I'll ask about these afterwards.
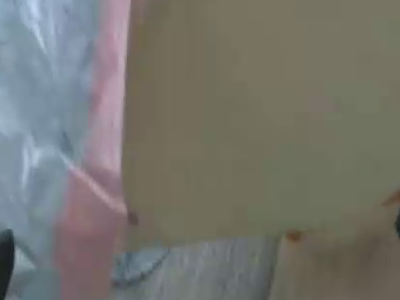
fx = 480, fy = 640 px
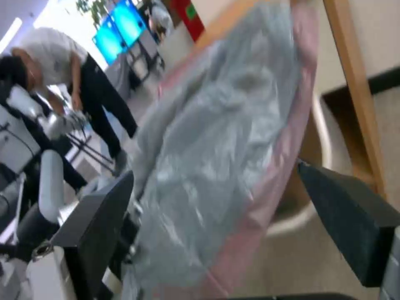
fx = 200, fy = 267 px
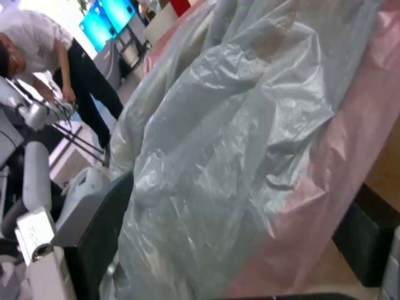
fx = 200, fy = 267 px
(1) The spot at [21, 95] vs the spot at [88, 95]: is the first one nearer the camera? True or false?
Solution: True
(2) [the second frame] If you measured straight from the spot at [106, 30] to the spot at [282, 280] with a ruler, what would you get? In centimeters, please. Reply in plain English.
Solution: Just about 508.2 centimetres.
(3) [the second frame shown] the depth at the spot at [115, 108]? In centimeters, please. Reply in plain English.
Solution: Maybe 202.2 centimetres.
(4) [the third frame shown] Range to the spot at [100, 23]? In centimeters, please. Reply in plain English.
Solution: Maybe 435.4 centimetres.
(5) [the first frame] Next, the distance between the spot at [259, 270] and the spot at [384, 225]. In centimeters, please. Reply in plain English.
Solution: That's roughly 19.9 centimetres.
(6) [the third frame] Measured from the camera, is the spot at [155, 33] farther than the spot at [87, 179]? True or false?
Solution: False
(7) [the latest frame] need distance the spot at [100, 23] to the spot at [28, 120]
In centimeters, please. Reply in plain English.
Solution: Estimated: 399.5 centimetres.
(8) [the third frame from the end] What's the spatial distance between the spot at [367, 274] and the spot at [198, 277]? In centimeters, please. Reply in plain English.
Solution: Somewhere around 32.2 centimetres.
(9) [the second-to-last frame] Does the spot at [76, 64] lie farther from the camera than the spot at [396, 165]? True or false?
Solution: True
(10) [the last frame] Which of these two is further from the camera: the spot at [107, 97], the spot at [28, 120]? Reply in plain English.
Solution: The spot at [107, 97].
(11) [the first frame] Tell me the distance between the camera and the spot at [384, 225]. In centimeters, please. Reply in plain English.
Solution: It's 62.1 centimetres away.
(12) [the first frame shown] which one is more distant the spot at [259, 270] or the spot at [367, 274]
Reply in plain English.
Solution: The more distant is the spot at [259, 270].
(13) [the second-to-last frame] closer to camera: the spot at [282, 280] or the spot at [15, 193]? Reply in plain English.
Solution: Should be the spot at [282, 280].
